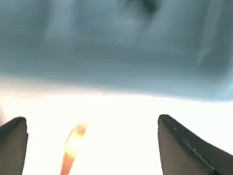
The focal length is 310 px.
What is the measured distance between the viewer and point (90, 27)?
0.820 ft

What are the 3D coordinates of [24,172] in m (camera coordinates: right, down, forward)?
(-0.095, 0.087, 0.319)

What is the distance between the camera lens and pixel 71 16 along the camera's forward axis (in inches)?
8.73

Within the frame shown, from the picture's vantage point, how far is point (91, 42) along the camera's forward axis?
227mm

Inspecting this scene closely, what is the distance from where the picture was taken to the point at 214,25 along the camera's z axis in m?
0.233

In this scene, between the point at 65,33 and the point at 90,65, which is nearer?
the point at 90,65

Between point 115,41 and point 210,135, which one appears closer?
point 115,41

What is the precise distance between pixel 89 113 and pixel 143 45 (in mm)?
97

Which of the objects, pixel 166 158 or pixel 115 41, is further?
pixel 115 41

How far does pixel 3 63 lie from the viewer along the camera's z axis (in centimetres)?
19.2

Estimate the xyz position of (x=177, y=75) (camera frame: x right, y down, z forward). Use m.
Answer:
(0.039, -0.008, 0.203)

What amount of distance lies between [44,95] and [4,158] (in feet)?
0.610

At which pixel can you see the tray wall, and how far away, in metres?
[46, 48], 0.205 metres

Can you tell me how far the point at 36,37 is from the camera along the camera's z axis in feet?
0.717

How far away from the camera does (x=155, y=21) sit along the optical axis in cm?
27.2

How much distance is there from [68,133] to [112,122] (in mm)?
45

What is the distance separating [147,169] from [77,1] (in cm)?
19.1

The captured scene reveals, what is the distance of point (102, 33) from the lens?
24.9cm
